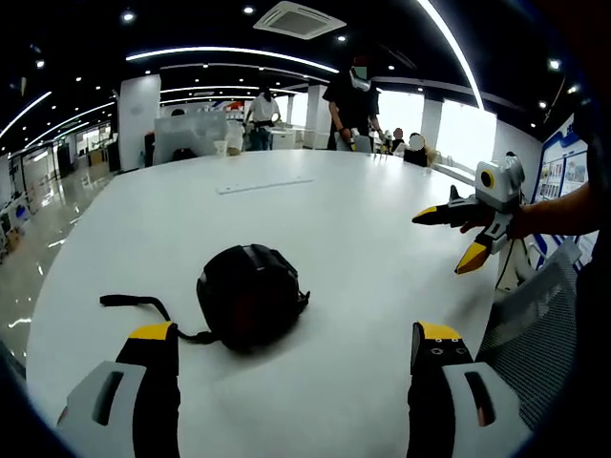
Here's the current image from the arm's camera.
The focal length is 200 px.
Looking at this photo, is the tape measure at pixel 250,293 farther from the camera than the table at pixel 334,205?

no

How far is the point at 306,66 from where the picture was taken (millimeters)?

I'd say 4221 mm.

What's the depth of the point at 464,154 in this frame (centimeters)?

Around 364.0 cm.

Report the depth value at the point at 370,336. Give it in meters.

Close to 0.184 m.

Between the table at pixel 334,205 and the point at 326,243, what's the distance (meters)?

Somewhere around 0.172 m.

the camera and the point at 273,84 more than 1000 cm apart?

no

